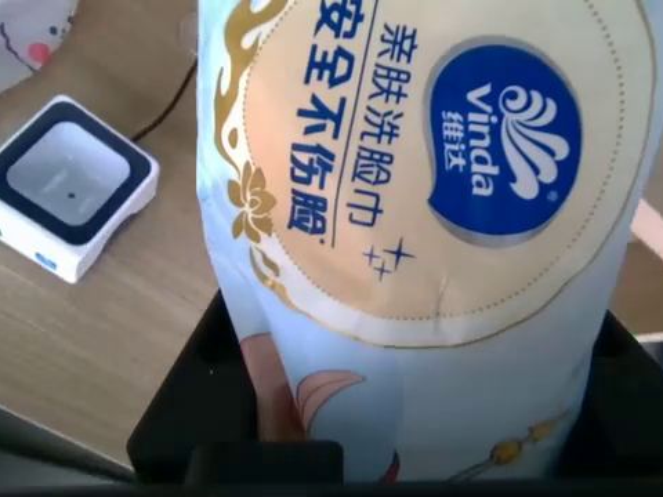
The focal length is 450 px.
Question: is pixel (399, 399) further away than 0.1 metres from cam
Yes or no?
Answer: no

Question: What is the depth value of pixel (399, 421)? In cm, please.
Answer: about 7.3 centimetres

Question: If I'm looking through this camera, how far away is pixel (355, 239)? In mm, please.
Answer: about 67 millimetres

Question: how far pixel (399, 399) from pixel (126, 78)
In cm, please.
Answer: about 48.4 centimetres

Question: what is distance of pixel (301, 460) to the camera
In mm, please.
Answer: about 65 millimetres

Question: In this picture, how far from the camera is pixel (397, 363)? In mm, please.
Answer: about 70 millimetres

